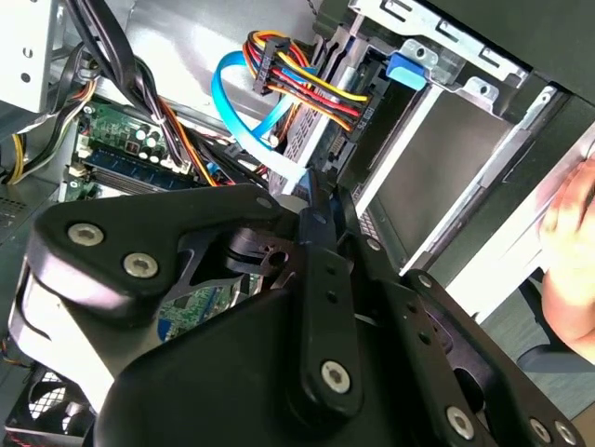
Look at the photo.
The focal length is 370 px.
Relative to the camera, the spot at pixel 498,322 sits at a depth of 1755 mm.
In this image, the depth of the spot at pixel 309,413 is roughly 60 mm.
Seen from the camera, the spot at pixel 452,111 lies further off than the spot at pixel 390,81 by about 84 mm.
